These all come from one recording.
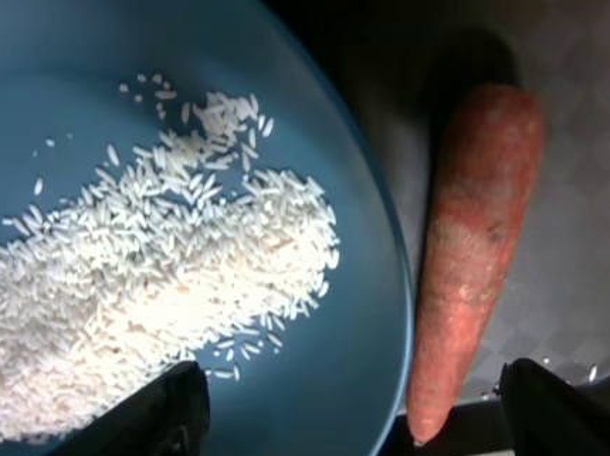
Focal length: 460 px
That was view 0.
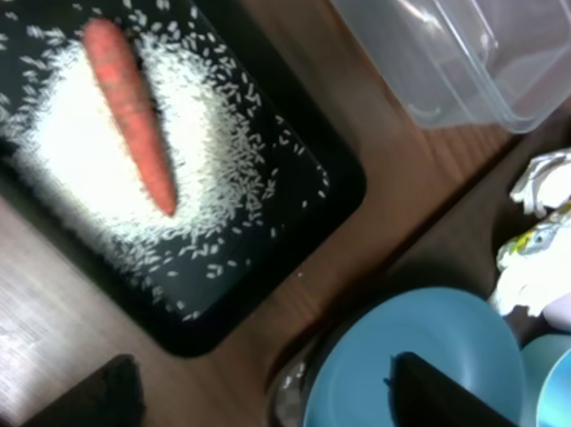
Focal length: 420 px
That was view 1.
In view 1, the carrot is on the left.
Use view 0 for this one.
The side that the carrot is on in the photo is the right.
